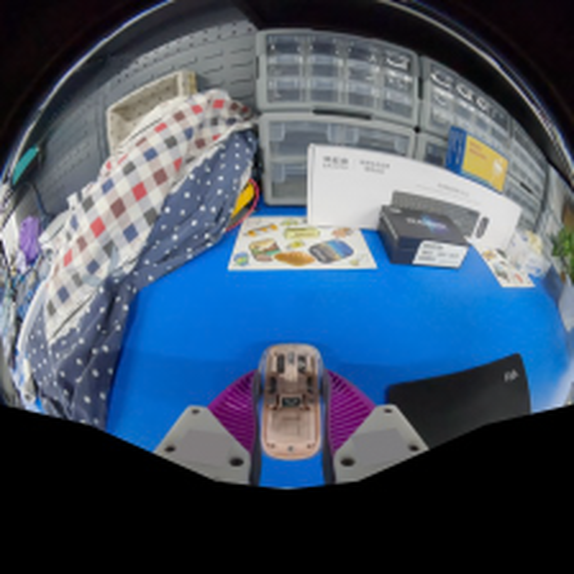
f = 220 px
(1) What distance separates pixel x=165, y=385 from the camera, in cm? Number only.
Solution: 19.1
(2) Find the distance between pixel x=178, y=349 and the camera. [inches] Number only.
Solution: 8.8
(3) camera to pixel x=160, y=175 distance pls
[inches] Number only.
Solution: 9.5
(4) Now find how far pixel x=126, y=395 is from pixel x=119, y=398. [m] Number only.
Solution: 0.013
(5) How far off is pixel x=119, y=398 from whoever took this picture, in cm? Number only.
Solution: 17.0
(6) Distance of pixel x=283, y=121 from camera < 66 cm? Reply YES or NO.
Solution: YES
